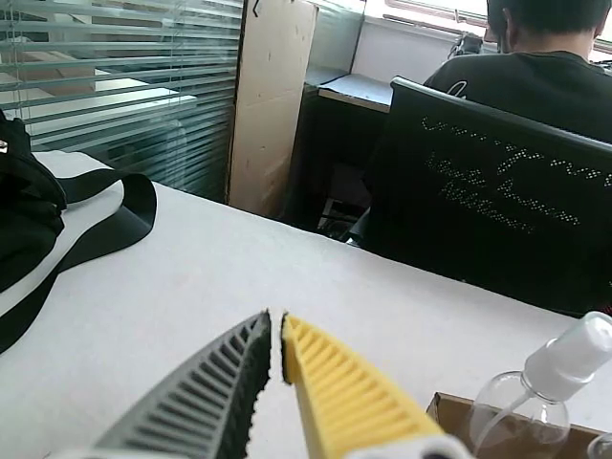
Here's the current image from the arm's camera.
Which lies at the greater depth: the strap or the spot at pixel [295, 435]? I think the strap.
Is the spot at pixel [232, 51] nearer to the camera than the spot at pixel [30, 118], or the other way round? The spot at pixel [30, 118] is nearer the lens.
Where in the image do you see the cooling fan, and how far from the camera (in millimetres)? I can't spot any cooling fan.
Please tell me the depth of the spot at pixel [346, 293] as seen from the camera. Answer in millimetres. The camera is 453mm from the spot at pixel [346, 293].
